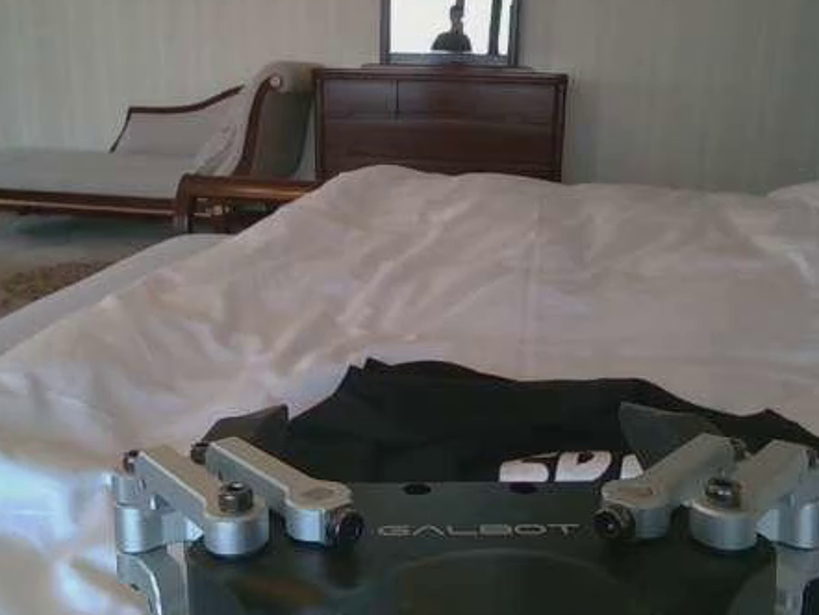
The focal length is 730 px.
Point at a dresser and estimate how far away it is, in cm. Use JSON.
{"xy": [453, 121], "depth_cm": 326.9}
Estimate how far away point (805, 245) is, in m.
1.114
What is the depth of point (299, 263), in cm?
97.7
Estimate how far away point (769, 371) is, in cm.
70.6
